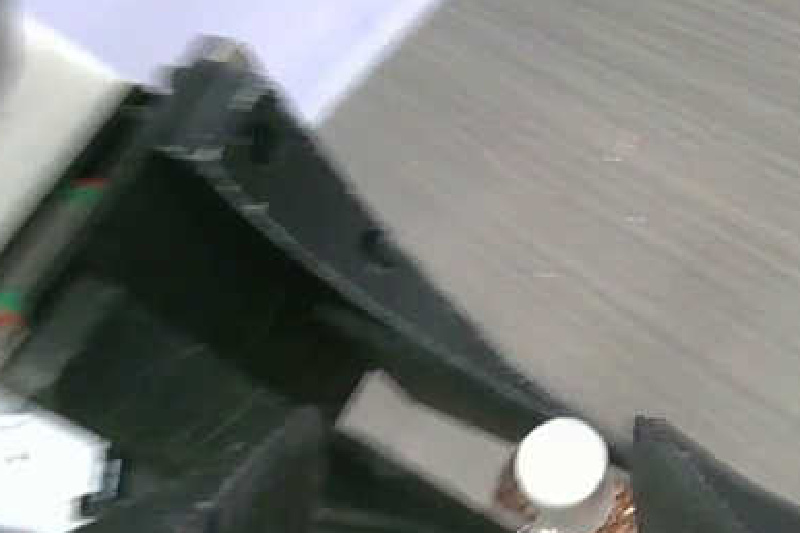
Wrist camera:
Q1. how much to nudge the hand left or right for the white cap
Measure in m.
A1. 0.016 right

